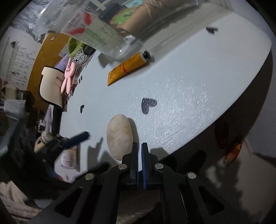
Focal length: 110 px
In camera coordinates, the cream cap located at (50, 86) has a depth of 31.4cm.
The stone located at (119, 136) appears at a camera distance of 15.3cm.
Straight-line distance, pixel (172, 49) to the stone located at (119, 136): 17.8cm.
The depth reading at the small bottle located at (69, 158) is 23.6cm.
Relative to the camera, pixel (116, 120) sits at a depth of 17.0cm.
